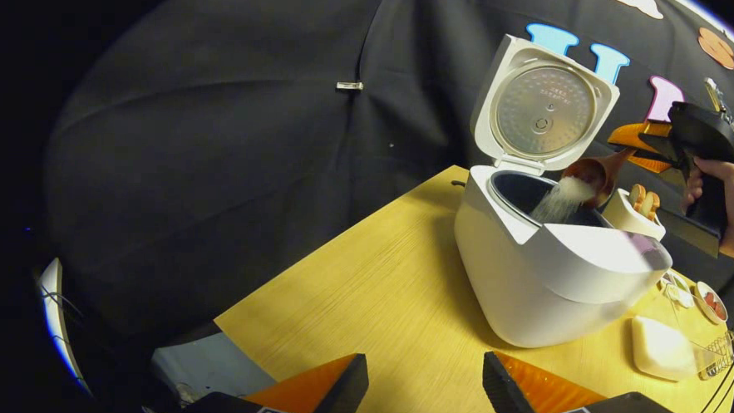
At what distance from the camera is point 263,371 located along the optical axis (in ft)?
0.713

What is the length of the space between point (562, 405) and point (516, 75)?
0.433 metres

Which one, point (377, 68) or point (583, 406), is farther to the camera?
point (377, 68)

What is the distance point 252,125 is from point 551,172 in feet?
2.787

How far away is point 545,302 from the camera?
191mm

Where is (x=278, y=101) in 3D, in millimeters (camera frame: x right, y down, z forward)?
(-258, -331, 661)

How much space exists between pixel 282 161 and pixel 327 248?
0.458 m

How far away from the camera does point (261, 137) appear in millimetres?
678

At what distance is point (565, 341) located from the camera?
0.227m

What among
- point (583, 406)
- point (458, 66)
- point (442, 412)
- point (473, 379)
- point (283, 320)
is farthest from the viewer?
point (458, 66)

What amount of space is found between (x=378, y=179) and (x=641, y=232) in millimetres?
821

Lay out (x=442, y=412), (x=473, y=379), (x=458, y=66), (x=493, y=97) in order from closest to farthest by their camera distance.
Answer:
(x=442, y=412) → (x=473, y=379) → (x=493, y=97) → (x=458, y=66)

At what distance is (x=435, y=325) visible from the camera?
0.292 m

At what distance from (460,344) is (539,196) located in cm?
31.4

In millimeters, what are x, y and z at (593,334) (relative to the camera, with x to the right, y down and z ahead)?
(342, 218, 250)

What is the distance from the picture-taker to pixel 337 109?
82.8cm

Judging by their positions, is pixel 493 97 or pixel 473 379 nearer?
pixel 473 379

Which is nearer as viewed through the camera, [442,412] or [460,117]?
[442,412]

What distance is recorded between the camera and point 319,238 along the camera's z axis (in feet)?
3.291

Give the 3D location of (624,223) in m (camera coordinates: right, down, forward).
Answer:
(0.517, 0.019, 0.351)

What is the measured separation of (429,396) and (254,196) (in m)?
0.714

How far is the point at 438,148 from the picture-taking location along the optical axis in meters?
0.832

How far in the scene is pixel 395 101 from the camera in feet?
2.706
